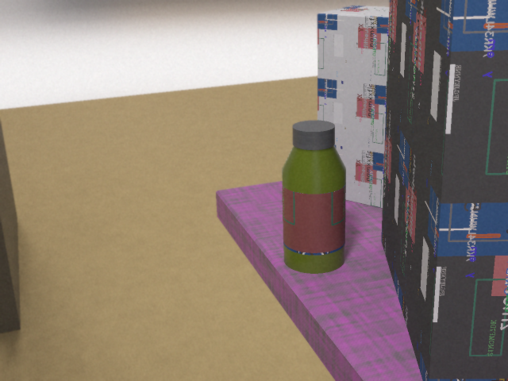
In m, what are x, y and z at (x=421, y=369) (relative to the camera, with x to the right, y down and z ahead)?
(0.093, 0.100, 0.391)

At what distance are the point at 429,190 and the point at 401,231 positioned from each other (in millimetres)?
98

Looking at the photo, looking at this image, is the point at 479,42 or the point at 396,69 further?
the point at 396,69

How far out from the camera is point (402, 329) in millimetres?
437

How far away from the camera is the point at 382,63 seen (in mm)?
573

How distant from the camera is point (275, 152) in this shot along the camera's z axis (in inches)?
134.87

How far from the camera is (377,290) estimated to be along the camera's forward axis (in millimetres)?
484

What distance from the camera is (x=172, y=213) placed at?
275.4 cm

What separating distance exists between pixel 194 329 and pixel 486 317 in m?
1.671

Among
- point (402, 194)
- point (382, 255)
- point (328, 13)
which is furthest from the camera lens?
point (328, 13)

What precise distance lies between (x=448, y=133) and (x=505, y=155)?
29mm

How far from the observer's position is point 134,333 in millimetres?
1959

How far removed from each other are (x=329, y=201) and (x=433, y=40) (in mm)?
172

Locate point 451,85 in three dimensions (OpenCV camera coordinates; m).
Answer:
(0.088, -0.047, 0.312)

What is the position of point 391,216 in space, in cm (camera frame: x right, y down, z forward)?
(9.7, 1.8, 49.4)

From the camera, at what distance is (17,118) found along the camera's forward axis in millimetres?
4211

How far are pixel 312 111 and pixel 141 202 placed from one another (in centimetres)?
157.0

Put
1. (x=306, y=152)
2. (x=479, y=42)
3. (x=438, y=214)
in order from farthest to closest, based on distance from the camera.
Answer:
(x=306, y=152) → (x=438, y=214) → (x=479, y=42)

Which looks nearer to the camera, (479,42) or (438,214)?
(479,42)

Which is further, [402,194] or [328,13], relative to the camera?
[328,13]

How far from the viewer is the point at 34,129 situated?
3967 millimetres

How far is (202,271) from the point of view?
2.290 meters

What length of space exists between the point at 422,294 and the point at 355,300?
94mm
